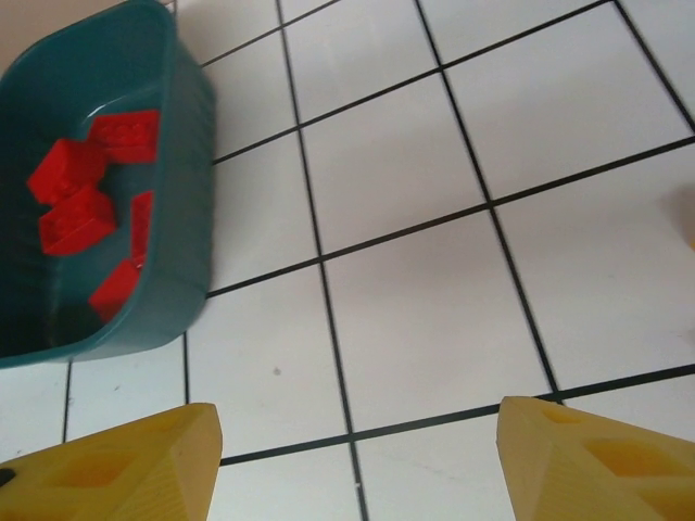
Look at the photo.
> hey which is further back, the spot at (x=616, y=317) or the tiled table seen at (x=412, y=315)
tiled table seen at (x=412, y=315)
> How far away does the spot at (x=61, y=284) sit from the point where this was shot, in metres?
0.317
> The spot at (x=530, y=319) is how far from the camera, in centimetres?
20.4
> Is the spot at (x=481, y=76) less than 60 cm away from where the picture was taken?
yep
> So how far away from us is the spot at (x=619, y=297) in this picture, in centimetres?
19.4
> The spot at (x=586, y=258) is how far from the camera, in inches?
8.0
